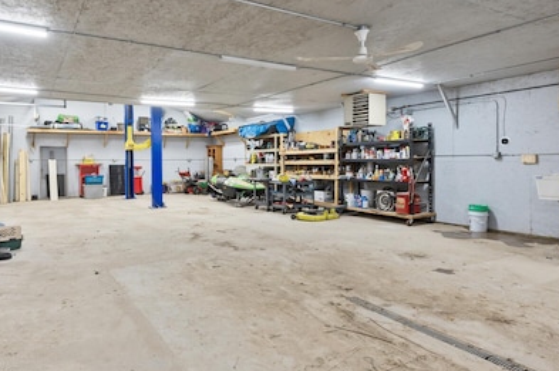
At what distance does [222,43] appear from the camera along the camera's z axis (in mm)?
4409

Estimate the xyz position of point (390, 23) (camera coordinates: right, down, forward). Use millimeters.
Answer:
(1123, -1718, 4028)

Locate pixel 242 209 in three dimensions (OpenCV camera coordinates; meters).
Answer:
(-1.02, 0.61, 9.30)

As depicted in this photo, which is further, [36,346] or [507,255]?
[507,255]

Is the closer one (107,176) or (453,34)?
(453,34)

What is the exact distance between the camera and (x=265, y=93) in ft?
25.5

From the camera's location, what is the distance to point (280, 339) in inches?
97.5

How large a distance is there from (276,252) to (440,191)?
442 cm

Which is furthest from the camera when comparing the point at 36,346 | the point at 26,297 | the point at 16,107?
the point at 16,107

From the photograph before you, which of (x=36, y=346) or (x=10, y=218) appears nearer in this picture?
(x=36, y=346)

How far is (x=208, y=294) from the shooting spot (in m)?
3.20

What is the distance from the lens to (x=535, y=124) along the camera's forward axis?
6.53 metres

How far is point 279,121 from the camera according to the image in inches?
375

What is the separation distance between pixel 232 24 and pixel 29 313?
3.32 metres

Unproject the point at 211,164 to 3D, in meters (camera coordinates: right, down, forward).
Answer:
(-2.97, -0.91, 14.98)

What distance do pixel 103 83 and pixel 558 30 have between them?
21.5 ft

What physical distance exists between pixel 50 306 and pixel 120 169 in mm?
10654

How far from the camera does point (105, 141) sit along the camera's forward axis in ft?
40.5

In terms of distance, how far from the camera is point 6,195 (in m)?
10.2

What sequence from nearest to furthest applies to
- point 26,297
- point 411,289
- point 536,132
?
point 26,297 → point 411,289 → point 536,132

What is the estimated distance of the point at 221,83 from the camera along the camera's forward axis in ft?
21.9

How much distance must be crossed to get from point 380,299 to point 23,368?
269 cm

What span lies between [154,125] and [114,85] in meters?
3.03
